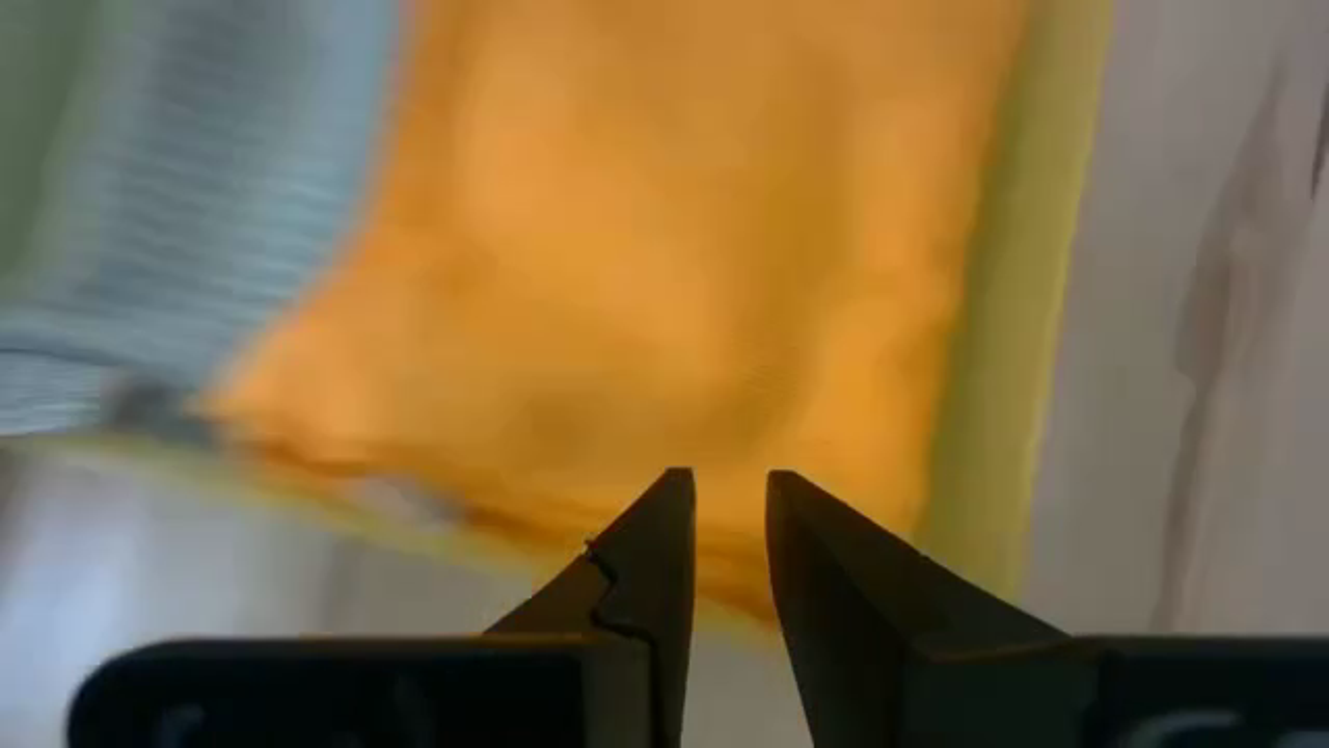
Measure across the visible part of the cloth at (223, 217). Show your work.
Actual size ≈ 8.2 cm
Edges: (36, 217), (351, 217)
Apparent size = 351 - 36 = 315 px
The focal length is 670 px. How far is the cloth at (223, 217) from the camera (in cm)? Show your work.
Depth = focal length × actual size / apparent size = 670 × 8.2 / 315 = 17.4 cm
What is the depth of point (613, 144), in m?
0.164
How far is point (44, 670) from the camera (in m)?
0.208
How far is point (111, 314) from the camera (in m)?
0.173
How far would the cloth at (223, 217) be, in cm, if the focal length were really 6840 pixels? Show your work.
Depth = focal length × actual size / apparent size = 6840 × 8.2 / 315 = 178.1 cm
